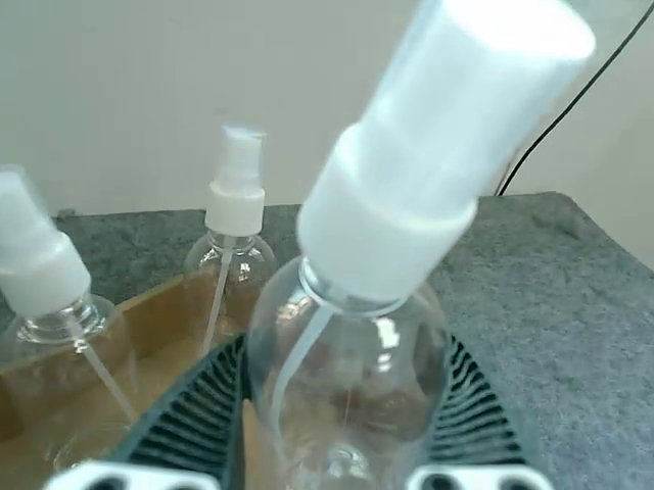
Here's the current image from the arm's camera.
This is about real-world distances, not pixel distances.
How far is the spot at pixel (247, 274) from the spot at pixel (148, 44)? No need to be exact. approx. 0.19 m
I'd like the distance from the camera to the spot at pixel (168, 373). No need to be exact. approx. 0.25 m
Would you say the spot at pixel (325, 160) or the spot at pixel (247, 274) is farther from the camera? the spot at pixel (325, 160)
